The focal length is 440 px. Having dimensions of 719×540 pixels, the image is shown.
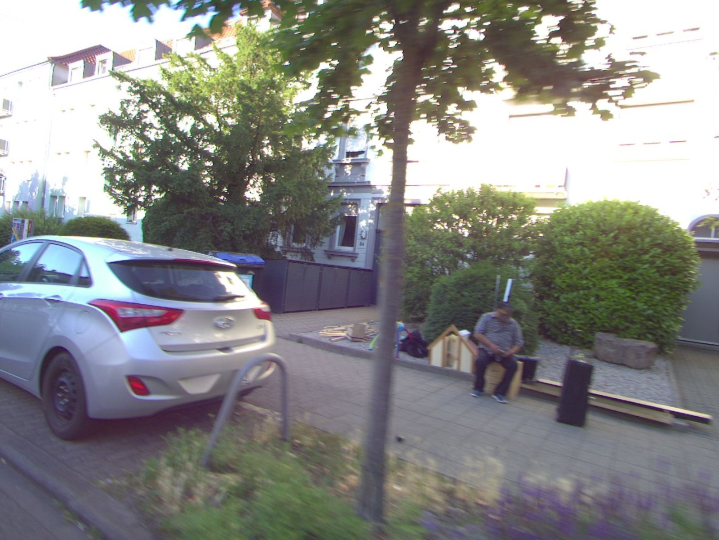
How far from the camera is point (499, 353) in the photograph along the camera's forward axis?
18.7 feet

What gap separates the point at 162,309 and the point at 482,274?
5771 millimetres

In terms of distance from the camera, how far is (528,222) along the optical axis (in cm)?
937

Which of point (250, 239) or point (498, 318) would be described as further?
point (250, 239)

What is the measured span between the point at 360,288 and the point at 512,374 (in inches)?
369

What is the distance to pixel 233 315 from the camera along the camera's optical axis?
373cm

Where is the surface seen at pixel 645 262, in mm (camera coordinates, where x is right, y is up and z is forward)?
(5778, 150, 8805)

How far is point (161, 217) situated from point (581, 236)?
10.2 m

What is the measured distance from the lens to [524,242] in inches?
396

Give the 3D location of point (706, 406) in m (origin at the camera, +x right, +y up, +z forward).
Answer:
(4.91, -1.85, 6.08)

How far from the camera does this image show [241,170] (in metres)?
14.1

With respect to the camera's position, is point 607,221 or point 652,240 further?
point 607,221

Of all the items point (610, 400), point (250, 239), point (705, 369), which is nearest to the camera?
point (610, 400)

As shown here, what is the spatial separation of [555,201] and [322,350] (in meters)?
8.85

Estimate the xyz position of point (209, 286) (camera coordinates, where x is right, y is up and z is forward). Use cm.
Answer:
(-129, -14, 386)

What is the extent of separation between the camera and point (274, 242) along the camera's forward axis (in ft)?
54.0

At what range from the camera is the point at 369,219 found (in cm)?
1643

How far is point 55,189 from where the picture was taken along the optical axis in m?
29.5

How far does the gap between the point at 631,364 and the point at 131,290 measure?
8066mm

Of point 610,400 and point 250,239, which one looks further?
point 250,239

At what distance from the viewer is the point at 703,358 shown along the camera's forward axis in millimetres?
9788

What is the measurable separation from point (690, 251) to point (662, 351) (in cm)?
215

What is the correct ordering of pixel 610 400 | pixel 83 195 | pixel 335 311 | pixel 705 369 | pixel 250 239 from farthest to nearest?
pixel 83 195
pixel 335 311
pixel 250 239
pixel 705 369
pixel 610 400
